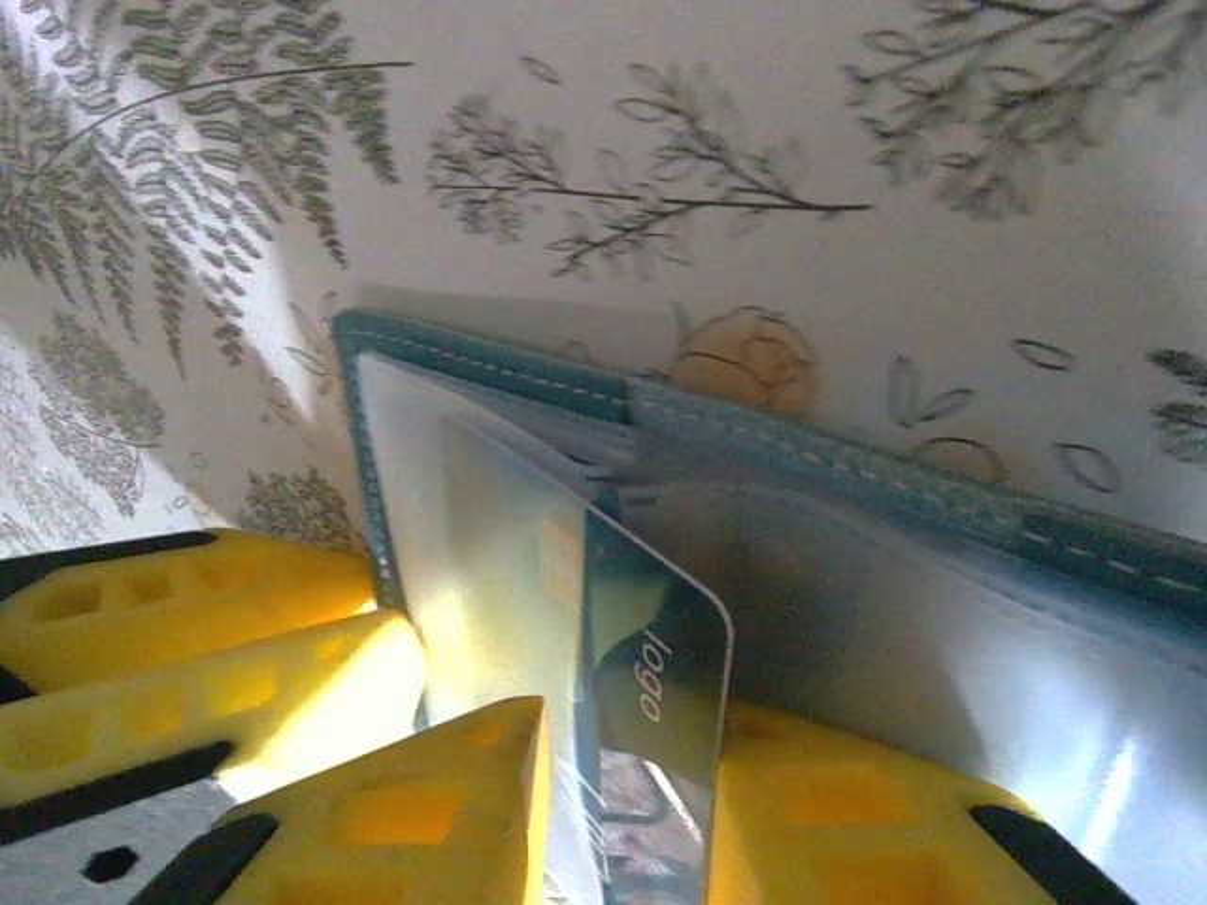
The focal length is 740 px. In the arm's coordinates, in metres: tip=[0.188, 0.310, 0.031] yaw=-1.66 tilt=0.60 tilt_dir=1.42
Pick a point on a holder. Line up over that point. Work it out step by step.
Holder: pixel (906, 494)
Where the gripper would land: (626, 723)
Gap right in the picture ≈ 0.027 m
Gap up in the picture ≈ 0.036 m
Picture right, in the arm's axes = (cos(yaw), sin(yaw)) = (cos(-1.66), sin(-1.66)) = (-0.089, -0.996)
Picture up, in the arm's axes = (-sin(yaw), cos(yaw)) = (0.996, -0.089)
Move = gap right * picture right + gap up * picture up = 0.027 * (-0.089, -0.996) + 0.036 * (0.996, -0.089) = (0.033, -0.030) m
Target = tip + move = (0.188, 0.310) + (0.033, -0.030) = (0.221, 0.280) m
Length of the move = sqrt(0.033^2 + (-0.030)^2) = 0.045 m
Lined up already (within 0.02 m)? 0.045 >= 0.02, so no
